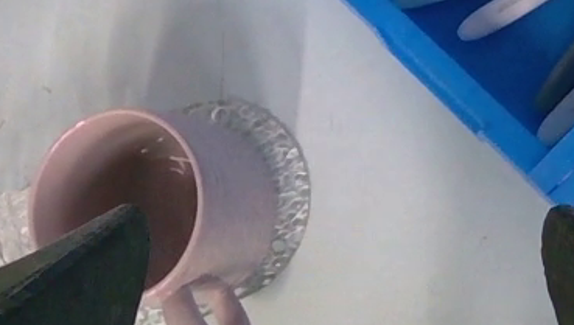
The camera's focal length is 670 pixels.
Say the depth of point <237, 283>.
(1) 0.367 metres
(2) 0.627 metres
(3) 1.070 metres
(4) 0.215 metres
1
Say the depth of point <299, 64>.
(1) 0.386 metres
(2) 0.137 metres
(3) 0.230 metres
1
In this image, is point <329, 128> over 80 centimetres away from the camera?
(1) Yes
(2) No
2
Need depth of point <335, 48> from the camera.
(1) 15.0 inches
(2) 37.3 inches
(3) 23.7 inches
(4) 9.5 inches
1
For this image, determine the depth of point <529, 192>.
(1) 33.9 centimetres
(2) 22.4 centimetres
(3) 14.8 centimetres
1
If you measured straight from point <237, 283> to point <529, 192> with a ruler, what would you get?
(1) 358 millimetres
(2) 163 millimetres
2
